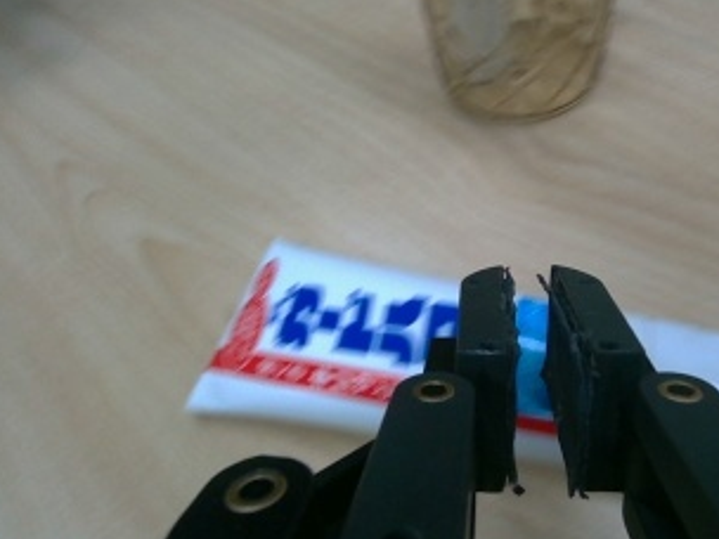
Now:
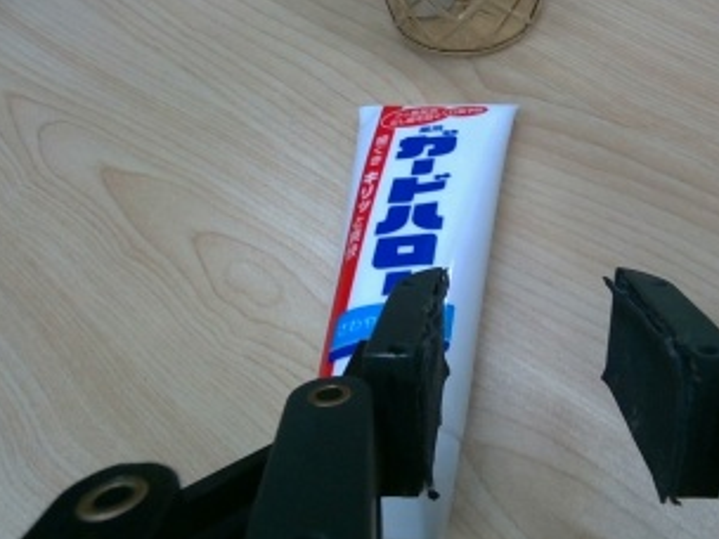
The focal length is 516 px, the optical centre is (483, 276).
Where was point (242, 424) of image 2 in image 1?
hidden
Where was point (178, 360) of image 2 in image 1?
[206, 456]
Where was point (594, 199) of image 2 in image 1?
[669, 280]
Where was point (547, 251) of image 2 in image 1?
hidden
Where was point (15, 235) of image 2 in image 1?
[51, 309]
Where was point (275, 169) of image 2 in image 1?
[319, 241]
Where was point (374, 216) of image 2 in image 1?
moved
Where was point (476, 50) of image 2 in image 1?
[532, 116]
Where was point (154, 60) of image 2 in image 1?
[204, 128]
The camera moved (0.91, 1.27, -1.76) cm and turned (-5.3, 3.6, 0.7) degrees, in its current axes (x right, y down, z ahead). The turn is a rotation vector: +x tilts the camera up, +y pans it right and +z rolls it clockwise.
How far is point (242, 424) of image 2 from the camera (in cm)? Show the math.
In image 1: hidden, so can't triangulate
Depth by eye ~ 15.7 cm
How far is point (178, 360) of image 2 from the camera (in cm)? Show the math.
In image 1: (206, 456)
Lens distortion: small
Corrected for the turn = (206, 456) rotated by (5.3, -3.6, -0.7) degrees = (173, 413)
Shift in y = 413 - 360 = 53 px
Pixels from centre = 413 - 276 = 137 px
Depth = (focal length * move down - pixels from centre * move ahead) / shift = (516 * 1.27 - 137 * (-1.76)) / 53 = (655.32 - (-241.12)) / 53 = 896.44 / 53 = 16.9 cm
